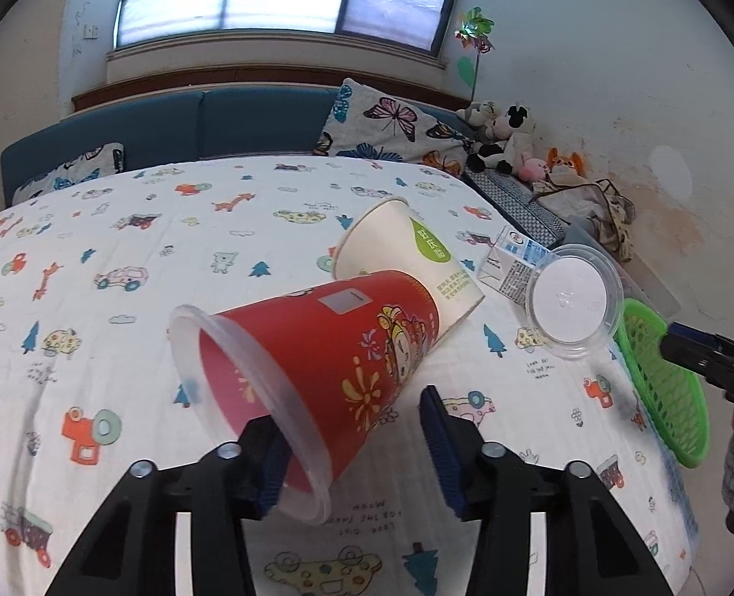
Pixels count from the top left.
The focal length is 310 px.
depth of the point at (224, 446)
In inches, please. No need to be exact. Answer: approx. 3 in
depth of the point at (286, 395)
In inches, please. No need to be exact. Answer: approx. 3 in
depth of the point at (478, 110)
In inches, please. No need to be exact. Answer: approx. 45 in
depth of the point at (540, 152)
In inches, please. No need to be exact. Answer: approx. 43 in
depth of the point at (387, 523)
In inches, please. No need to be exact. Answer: approx. 5 in
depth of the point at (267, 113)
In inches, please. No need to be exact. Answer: approx. 37 in
